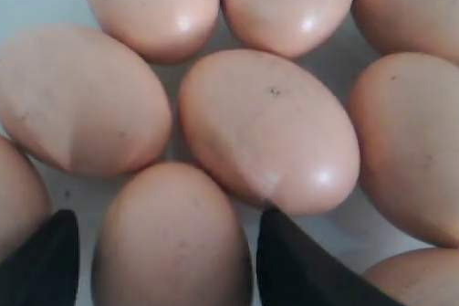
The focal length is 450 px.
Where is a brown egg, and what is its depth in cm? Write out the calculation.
Location: (172, 268)
Opposite edges: (94, 260), (250, 260)
Span in pixels = 250 − 94 = 156 px
True span ≈ 3.6 cm
Distance from the camera = focal length × true span / span in pixels = 450 × 3.6 / 156 = 10.4 cm
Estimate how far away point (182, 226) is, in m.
0.100
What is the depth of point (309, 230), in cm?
14.7
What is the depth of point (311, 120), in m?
0.112
